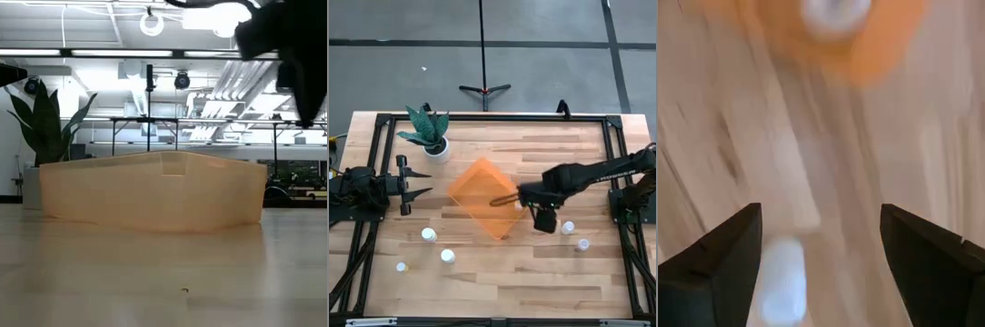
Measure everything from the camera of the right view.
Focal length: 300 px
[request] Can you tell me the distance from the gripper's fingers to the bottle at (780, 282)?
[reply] 160 millimeters
